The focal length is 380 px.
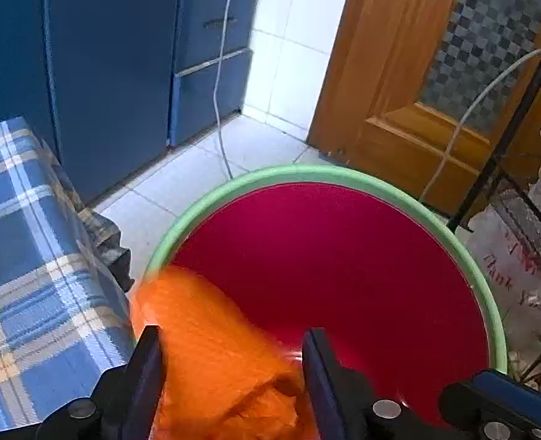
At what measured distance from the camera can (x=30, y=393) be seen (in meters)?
0.126

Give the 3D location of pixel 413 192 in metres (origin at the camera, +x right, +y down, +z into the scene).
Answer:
(0.476, -0.095, 1.189)

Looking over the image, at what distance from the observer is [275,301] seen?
15.46 inches

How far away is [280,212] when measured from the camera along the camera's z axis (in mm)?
310

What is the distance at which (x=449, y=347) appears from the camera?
0.266 m

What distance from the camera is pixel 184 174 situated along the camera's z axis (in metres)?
1.092

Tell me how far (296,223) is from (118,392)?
10.01 inches

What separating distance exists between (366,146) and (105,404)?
3.923 feet

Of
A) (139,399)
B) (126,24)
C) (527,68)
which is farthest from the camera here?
(527,68)

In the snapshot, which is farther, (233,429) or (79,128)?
(79,128)

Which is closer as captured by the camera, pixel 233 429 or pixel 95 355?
pixel 233 429

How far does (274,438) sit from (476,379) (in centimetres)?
12.0

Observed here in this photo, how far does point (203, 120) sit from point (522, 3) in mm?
1049

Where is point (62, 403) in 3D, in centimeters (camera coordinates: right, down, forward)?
(-8.6, 7.7, 12.7)

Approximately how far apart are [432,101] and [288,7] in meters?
0.537

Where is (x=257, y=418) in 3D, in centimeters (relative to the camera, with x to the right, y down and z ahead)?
(-0.3, 5.7, 9.8)

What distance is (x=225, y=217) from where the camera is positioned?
28.3 cm

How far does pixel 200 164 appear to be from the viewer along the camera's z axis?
3.753ft

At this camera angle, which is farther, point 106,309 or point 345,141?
point 345,141

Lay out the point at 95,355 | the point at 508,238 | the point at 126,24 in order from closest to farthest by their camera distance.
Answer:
the point at 95,355 → the point at 508,238 → the point at 126,24

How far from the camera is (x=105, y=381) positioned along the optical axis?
82 millimetres

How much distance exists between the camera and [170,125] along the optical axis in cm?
106.1

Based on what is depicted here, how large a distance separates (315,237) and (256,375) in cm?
23.7
